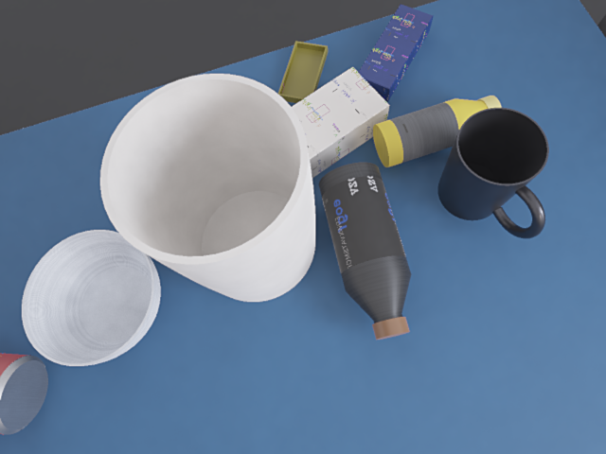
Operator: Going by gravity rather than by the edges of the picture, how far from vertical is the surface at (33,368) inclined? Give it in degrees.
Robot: 0
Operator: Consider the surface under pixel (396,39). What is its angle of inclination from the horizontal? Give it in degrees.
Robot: 0
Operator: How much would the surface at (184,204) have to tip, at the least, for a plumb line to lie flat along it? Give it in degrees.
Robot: 2
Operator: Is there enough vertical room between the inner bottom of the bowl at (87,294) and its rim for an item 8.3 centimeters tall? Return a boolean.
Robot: false
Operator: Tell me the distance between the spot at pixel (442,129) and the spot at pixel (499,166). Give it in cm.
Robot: 7.0
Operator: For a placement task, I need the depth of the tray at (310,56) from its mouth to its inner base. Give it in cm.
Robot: 0.8
